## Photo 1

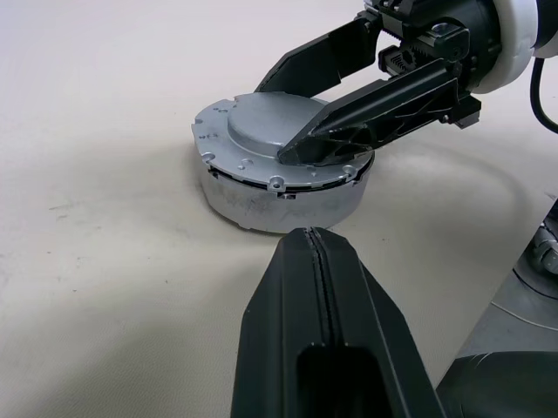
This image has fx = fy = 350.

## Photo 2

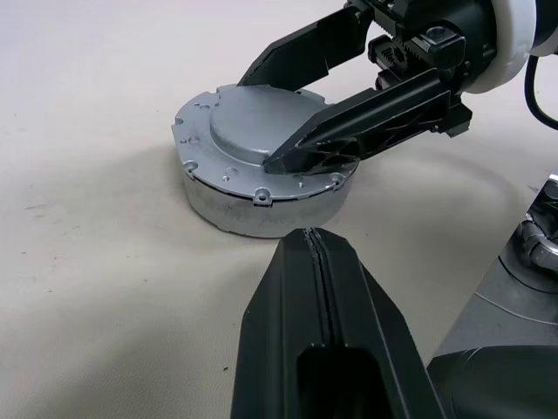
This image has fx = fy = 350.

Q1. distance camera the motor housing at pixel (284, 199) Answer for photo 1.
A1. ~15cm.

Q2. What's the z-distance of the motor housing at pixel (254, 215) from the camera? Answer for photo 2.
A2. ~14cm.

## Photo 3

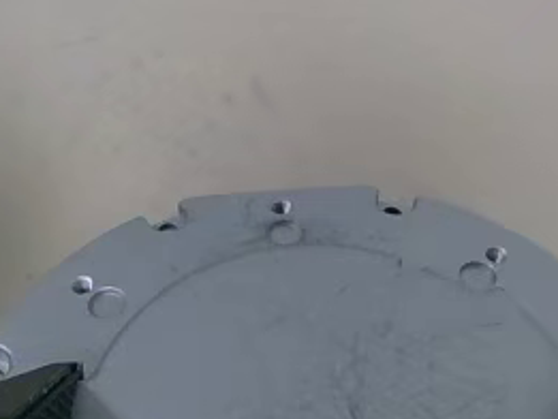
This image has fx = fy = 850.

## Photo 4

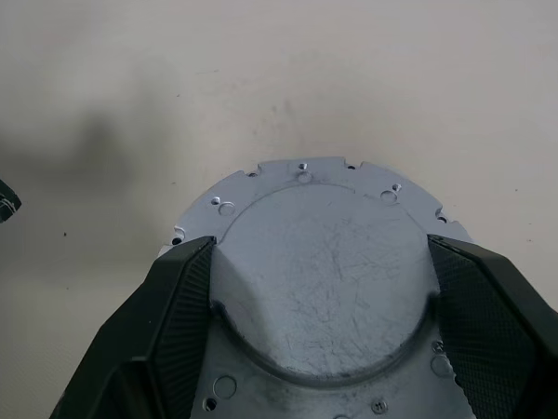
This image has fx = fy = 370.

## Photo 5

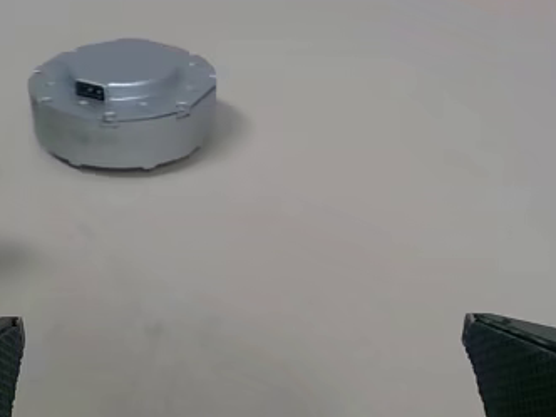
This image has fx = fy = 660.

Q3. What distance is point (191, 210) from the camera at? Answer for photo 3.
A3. ~11cm.

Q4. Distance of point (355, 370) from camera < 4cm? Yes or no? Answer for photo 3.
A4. No.

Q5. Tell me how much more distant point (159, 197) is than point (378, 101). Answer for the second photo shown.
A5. ~4cm.

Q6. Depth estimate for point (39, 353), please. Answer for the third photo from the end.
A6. ~10cm.

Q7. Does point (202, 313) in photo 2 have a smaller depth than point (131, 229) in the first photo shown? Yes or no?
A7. Yes.

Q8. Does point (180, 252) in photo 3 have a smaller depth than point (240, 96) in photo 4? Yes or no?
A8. Yes.

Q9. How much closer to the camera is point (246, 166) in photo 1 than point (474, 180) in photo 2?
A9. 6cm.

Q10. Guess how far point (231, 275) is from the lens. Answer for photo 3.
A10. ~10cm.

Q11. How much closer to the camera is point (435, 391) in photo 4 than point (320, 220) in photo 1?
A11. 8cm.

